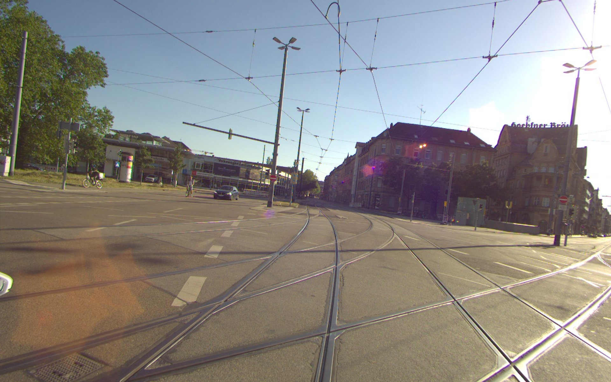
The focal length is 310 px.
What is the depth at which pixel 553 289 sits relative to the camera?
24.8 ft

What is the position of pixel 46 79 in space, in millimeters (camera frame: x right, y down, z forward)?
(-27960, -12387, 33680)

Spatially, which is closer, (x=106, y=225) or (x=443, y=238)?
(x=106, y=225)

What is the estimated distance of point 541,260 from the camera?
13.2m

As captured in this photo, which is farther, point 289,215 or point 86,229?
point 289,215

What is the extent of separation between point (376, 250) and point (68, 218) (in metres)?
9.15

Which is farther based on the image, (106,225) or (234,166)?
(234,166)

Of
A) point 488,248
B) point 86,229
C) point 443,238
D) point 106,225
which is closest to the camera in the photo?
point 86,229

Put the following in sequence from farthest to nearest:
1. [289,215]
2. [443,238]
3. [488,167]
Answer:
[488,167], [289,215], [443,238]

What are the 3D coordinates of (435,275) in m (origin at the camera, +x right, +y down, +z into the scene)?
(3.03, 1.72, 7.42)

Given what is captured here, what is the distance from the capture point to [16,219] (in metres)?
7.71

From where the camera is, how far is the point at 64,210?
10013mm

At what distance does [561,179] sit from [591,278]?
71365 mm

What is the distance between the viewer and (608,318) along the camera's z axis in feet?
18.3

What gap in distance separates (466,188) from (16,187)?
61649mm

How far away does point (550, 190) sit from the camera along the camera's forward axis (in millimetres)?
65336

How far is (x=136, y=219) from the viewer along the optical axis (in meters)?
10.2

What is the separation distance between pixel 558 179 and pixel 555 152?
7230mm

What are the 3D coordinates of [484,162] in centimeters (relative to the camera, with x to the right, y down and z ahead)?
(3344, -675, 5898)

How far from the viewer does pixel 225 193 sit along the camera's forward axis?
31.2 m

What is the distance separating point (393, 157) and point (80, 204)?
204 feet

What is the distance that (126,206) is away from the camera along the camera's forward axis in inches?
540

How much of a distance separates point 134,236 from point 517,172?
87674 millimetres
